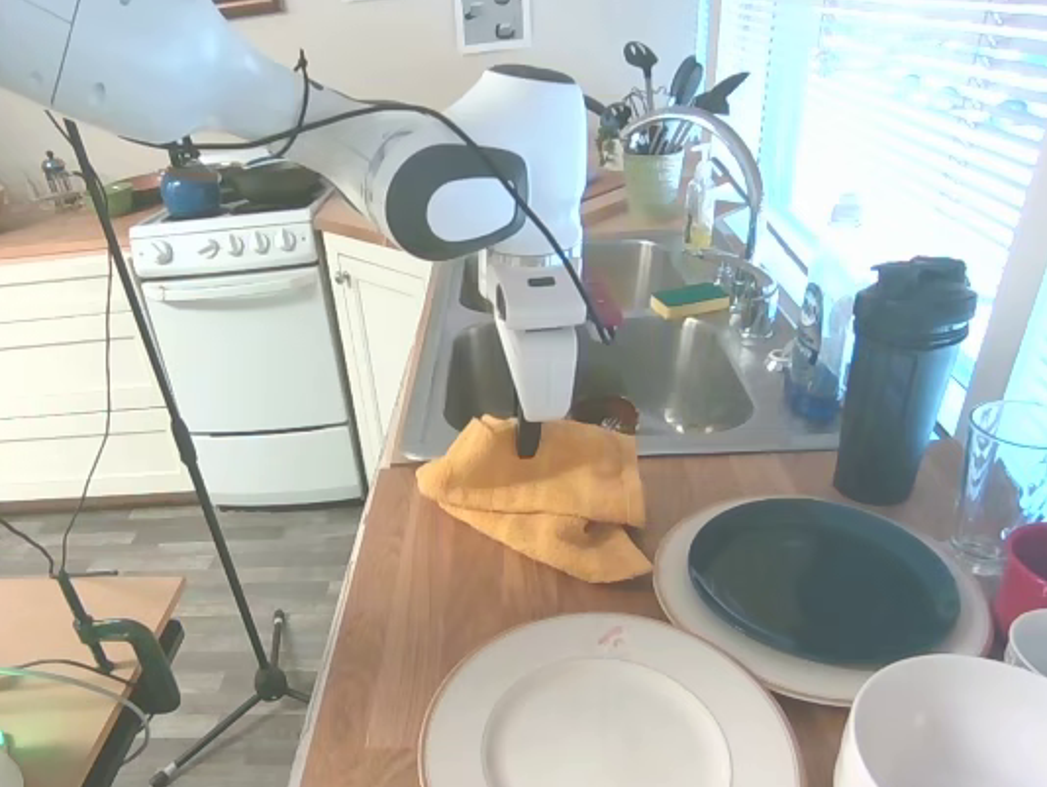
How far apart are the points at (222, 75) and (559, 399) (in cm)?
33.6
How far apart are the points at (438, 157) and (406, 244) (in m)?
0.064
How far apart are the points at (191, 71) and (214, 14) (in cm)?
4.2
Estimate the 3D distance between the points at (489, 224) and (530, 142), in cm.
6.6
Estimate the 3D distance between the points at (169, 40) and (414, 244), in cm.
20.4
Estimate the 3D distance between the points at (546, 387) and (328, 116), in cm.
27.4
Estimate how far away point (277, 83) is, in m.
0.571
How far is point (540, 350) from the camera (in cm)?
60.4
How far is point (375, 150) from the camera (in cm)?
58.0
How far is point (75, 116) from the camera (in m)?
0.457
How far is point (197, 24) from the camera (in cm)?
44.5
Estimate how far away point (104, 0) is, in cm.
41.0
